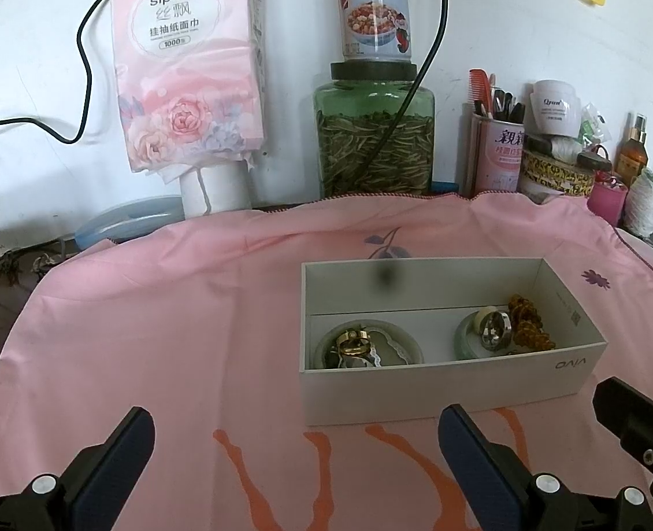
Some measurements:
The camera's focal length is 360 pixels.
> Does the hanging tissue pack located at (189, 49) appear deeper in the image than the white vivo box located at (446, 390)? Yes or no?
yes
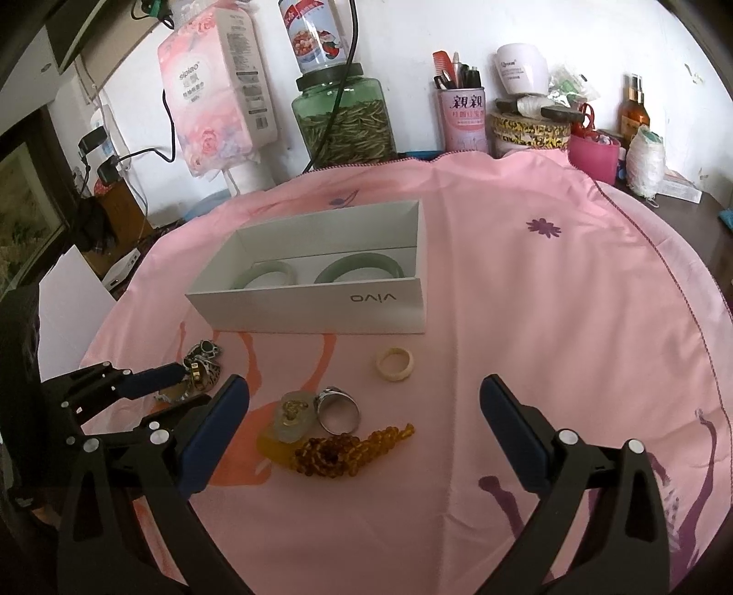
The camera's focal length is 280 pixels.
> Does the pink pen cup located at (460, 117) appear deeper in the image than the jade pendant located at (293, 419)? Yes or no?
yes
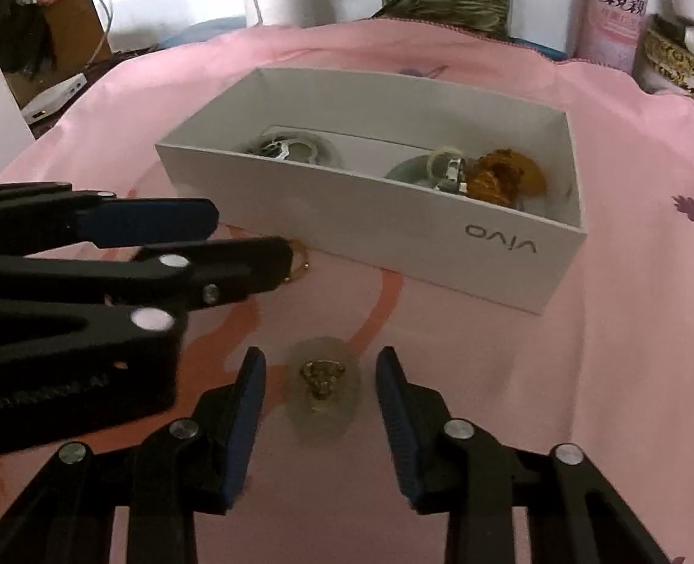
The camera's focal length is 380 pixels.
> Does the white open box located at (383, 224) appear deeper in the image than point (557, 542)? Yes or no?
yes
